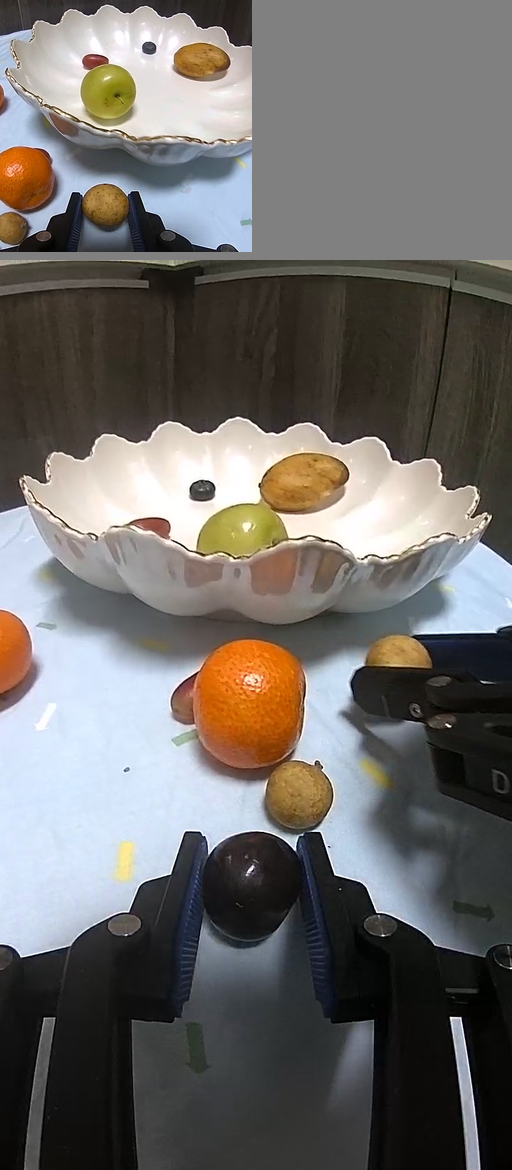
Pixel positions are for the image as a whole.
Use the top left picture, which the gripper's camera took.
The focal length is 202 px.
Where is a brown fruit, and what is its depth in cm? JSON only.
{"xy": [201, 60], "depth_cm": 21.3}
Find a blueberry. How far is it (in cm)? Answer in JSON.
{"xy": [149, 47], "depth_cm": 26.9}
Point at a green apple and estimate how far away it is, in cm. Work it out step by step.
Location: (108, 91)
Opposite edges: (80, 91), (135, 91)
Size in the image = 135 - 80 = 55 px
Real size ≈ 4.6 cm
Distance = focal length * real size / size in the image = 202 * 4.6 / 55 = 16.9 cm
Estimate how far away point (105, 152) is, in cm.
17.0
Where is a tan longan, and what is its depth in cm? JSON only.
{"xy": [105, 209], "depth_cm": 10.6}
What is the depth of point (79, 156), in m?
0.17
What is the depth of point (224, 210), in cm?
13.1
